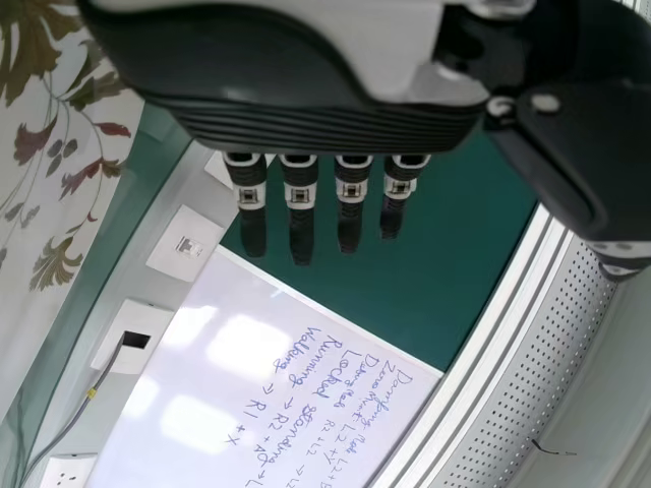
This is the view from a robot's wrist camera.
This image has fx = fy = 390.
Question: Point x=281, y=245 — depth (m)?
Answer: 0.572m

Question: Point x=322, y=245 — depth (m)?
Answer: 0.610m

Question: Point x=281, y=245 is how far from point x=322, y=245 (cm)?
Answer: 7.1cm

